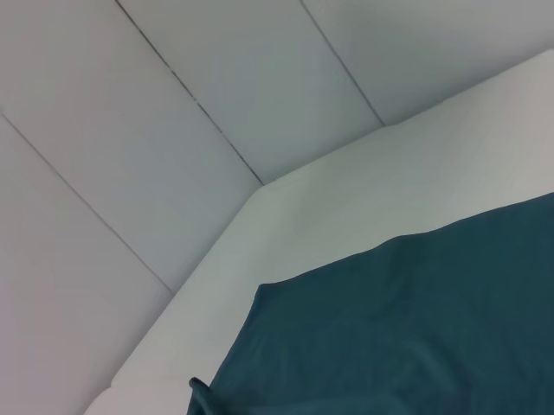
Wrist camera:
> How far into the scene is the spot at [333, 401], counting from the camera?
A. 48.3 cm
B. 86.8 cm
A
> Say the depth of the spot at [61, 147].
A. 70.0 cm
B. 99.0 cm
B
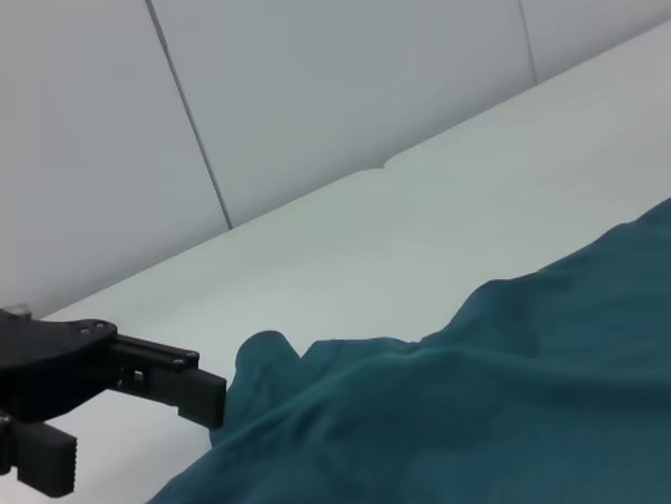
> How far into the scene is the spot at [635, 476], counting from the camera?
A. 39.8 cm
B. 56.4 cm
A
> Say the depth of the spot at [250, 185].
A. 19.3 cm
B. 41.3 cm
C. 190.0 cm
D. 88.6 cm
D
